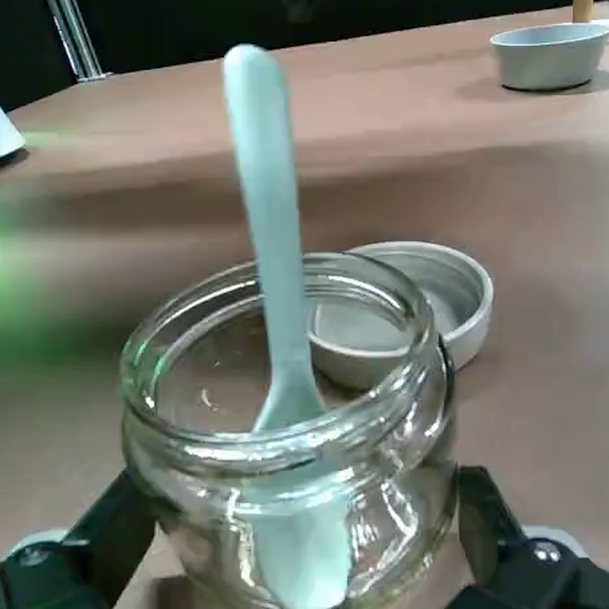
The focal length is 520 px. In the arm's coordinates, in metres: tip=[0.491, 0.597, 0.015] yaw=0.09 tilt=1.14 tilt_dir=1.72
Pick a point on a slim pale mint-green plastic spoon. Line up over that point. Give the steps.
Slim pale mint-green plastic spoon: pixel (266, 189)
Going straight down, the gripper lands at: (310, 472)
Gap right in the picture ≈ 0.006 m (measured in the arm's xy plane; from this camera angle, the point appears left of the landing spot)
Gap up in the picture ≈ -0.003 m
Picture right, in the arm's axes = (cos(yaw), sin(yaw)) = (cos(0.09), sin(0.09)) = (0.996, 0.090)
Picture up, in the arm's axes = (-sin(yaw), cos(yaw)) = (-0.090, 0.996)
Move = gap right × picture right + gap up × picture up = 0.006 × (0.996, 0.090) + (-0.003) × (-0.090, 0.996) = (0.006, -0.002) m
Goal = tip + move = (0.491, 0.597) + (0.006, -0.002) = (0.497, 0.595) m
Length of the move = √(0.006² + (-0.002)²) = 0.006 m
Lined up before moving (within 0.02 m)? 0.006 < 0.02, so yes
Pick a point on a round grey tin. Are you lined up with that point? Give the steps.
Round grey tin: pixel (472, 317)
Going straight down, the gripper lands at: (310, 472)
Gap right in the picture ≈ 0.060 m
Gap up in the picture ≈ 0.058 m
Picture right, in the arm's axes = (cos(yaw), sin(yaw)) = (cos(0.09), sin(0.09)) = (0.996, 0.090)
Picture up, in the arm's axes = (-sin(yaw), cos(yaw)) = (-0.090, 0.996)
Move = gap right × picture right + gap up × picture up = 0.060 × (0.996, 0.090) + 0.058 × (-0.090, 0.996) = (0.055, 0.063) m
Goal = tip + move = (0.491, 0.597) + (0.055, 0.063) = (0.546, 0.660) m
Length of the move = √(0.055² + 0.063²) = 0.084 m
Lined up (within 0.02 m)? 0.084 ≥ 0.02, so no
